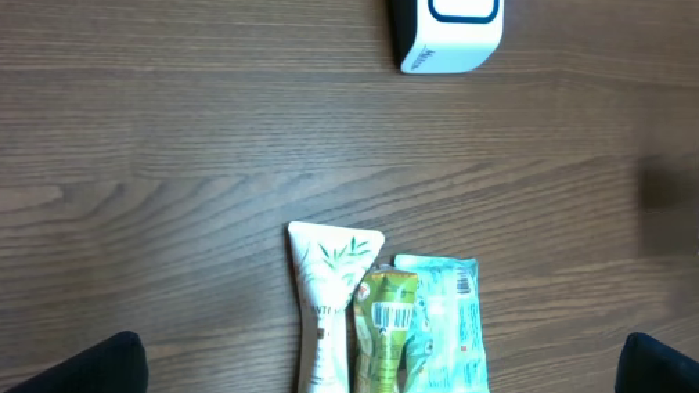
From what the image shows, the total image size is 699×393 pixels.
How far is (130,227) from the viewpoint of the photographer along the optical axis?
349 millimetres

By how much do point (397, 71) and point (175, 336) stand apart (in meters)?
0.304

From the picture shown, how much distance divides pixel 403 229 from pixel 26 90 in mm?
316

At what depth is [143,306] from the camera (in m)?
0.344

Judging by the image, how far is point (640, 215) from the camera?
50.8cm

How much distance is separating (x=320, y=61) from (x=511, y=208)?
240 millimetres

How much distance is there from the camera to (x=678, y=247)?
0.522m

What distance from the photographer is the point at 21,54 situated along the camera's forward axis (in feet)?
1.128

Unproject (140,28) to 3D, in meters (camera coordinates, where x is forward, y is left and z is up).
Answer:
(0.371, 0.168, 0.136)

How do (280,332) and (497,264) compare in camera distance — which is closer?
(280,332)

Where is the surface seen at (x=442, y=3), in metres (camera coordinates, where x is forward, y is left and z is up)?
(0.379, -0.079, 0.165)

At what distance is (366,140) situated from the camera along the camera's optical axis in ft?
1.367

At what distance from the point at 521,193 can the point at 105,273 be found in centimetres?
38.4

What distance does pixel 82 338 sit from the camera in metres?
0.330

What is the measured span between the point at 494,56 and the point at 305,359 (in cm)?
35.8

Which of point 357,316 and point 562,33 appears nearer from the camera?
point 357,316

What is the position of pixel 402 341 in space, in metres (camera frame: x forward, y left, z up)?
(0.341, -0.041, -0.111)

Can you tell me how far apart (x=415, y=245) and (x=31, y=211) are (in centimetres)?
30.4

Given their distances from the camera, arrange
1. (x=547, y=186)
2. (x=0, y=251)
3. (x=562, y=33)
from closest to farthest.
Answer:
(x=0, y=251), (x=547, y=186), (x=562, y=33)

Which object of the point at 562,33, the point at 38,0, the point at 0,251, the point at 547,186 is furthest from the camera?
the point at 562,33

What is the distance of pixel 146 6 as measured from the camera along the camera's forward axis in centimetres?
37.4

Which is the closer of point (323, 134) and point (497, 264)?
point (323, 134)

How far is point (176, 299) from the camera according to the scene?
1.154ft
